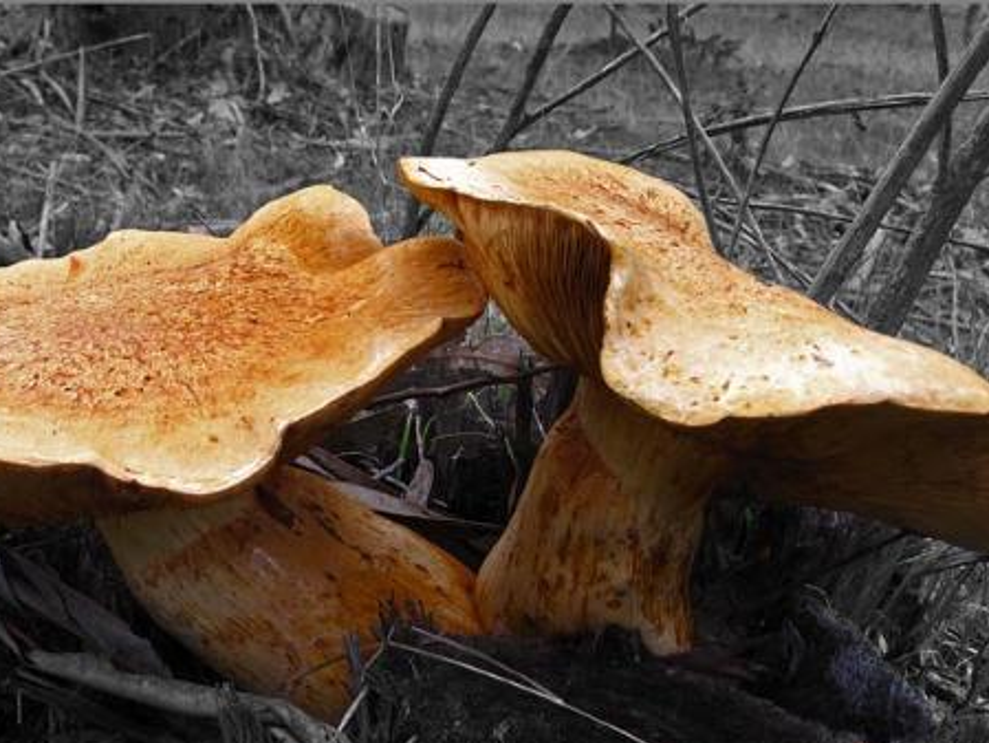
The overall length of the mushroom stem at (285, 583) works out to 3.8 in.
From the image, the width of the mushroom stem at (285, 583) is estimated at 2.3 in.
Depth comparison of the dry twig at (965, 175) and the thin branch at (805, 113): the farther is the thin branch.
